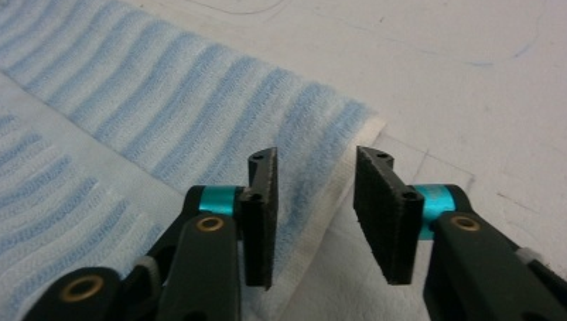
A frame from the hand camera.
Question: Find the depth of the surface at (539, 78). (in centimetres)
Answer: ~14.7 cm.

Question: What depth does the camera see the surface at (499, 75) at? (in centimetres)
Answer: ~14.9 cm.

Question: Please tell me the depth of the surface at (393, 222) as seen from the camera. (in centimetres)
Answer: ~7.2 cm.

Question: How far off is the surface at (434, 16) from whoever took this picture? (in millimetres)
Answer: ~172 mm.

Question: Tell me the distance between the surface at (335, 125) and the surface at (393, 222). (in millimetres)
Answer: ~52 mm.

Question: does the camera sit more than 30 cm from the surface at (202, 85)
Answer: Nope.

